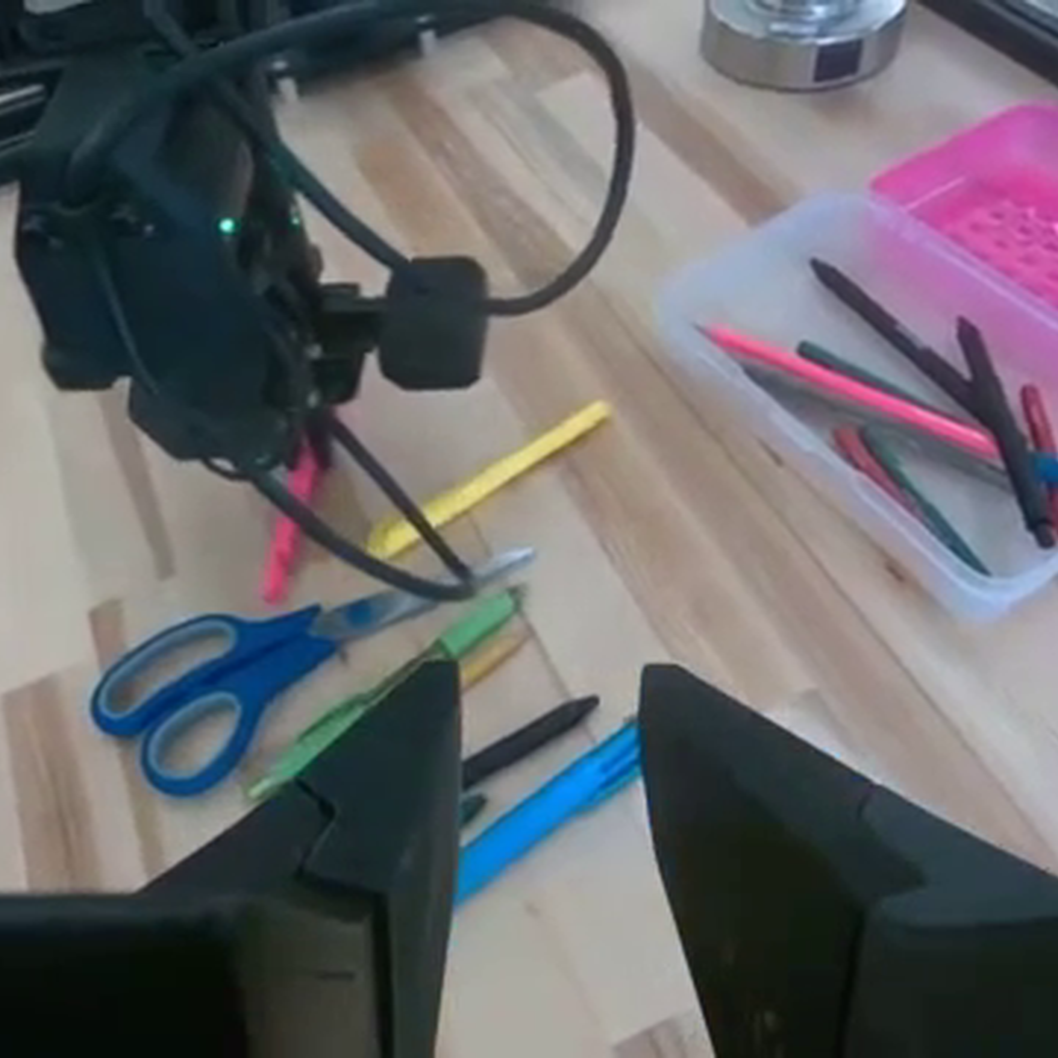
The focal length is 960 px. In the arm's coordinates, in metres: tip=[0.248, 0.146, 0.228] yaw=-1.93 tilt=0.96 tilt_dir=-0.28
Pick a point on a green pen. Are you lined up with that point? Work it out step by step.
Green pen: pixel (462, 636)
Spot straight below the gripper: (575, 1014)
Error right in the image ≈ -0.039 m
Error up in the image ≈ 0.143 m
Image right, in the arm's axes = (cos(yaw), sin(yaw)) = (cos(-1.93), sin(-1.93)) = (-0.352, -0.936)
Image up, in the arm's axes = (-sin(yaw), cos(yaw)) = (0.936, -0.352)
Move = error right × image right + error up × image up = -0.039 × (-0.352, -0.936) + 0.143 × (0.936, -0.352) = (0.148, -0.014) m
Target = tip + move = (0.248, 0.146) + (0.148, -0.014) = (0.396, 0.132) m
Distance to move = √(0.148² + (-0.014)²) = 0.149 m
Lined up (within 0.02 m)? 0.149 ≥ 0.02, so no
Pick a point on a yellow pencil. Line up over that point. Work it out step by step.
Yellow pencil: pixel (389, 539)
Spot straight below the gripper: (575, 1014)
Error right in the image ≈ -0.073 m
Error up in the image ≈ 0.197 m
Image right, in the arm's axes = (cos(yaw), sin(yaw)) = (cos(-1.93), sin(-1.93)) = (-0.352, -0.936)
Image up, in the arm's axes = (-sin(yaw), cos(yaw)) = (0.936, -0.352)
Move = error right × image right + error up × image up = -0.073 × (-0.352, -0.936) + 0.197 × (0.936, -0.352) = (0.210, -0.001) m
Target = tip + move = (0.248, 0.146) + (0.210, -0.001) = (0.458, 0.145) m
Distance to move = √(0.210² + (-0.001)²) = 0.210 m
Lined up to begin with (within 0.02 m)? 0.210 ≥ 0.02, so no
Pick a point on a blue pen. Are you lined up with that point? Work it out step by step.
Blue pen: pixel (606, 768)
Spot straight below the gripper: (575, 1014)
Error right in the image ≈ 0.016 m
Error up in the image ≈ 0.082 m
Image right, in the arm's axes = (cos(yaw), sin(yaw)) = (cos(-1.93), sin(-1.93)) = (-0.352, -0.936)
Image up, in the arm's axes = (-sin(yaw), cos(yaw)) = (0.936, -0.352)
Move = error right × image right + error up × image up = 0.016 × (-0.352, -0.936) + 0.082 × (0.936, -0.352) = (0.071, -0.044) m
Target = tip + move = (0.248, 0.146) + (0.071, -0.044) = (0.319, 0.102) m
Distance to move = √(0.071² + (-0.044)²) = 0.084 m
Lined up (within 0.02 m)? 0.084 ≥ 0.02, so no
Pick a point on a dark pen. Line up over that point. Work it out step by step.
Dark pen: pixel (548, 730)
Spot straight below the gripper: (575, 1014)
Error right in the image ≈ -0.006 m
Error up in the image ≈ 0.100 m
Image right, in the arm's axes = (cos(yaw), sin(yaw)) = (cos(-1.93), sin(-1.93)) = (-0.352, -0.936)
Image up, in the arm's axes = (-sin(yaw), cos(yaw)) = (0.936, -0.352)
Move = error right × image right + error up × image up = -0.006 × (-0.352, -0.936) + 0.100 × (0.936, -0.352) = (0.096, -0.030) m
Target = tip + move = (0.248, 0.146) + (0.096, -0.030) = (0.344, 0.116) m
Distance to move = √(0.096² + (-0.030)²) = 0.101 m
Lined up to begin with (within 0.02 m)? 0.101 ≥ 0.02, so no
